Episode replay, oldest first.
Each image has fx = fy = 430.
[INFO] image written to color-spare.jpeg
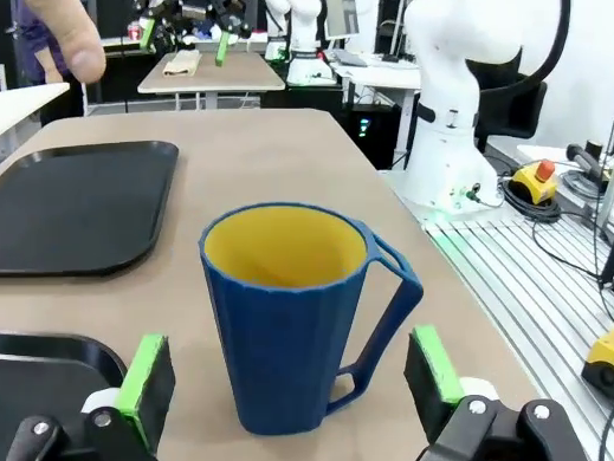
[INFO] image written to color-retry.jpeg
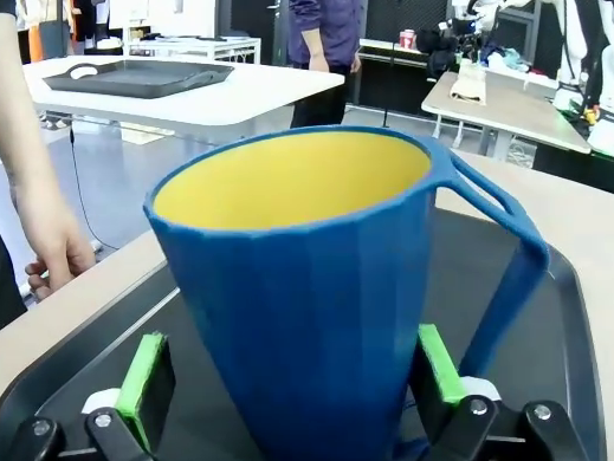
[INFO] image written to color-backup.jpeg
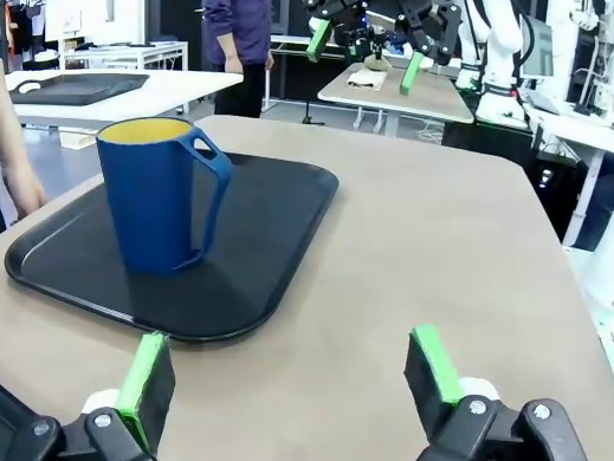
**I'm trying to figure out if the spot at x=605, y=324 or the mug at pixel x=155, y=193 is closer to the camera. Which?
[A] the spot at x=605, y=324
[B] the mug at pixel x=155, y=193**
[B] the mug at pixel x=155, y=193

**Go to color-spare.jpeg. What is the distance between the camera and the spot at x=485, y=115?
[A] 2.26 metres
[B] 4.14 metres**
[A] 2.26 metres

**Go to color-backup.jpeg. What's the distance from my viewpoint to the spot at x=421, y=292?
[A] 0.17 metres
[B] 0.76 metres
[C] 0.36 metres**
[C] 0.36 metres

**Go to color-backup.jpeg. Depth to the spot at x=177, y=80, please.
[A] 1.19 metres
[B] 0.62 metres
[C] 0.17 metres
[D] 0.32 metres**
[A] 1.19 metres

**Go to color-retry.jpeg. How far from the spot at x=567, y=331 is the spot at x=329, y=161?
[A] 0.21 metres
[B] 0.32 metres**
[A] 0.21 metres

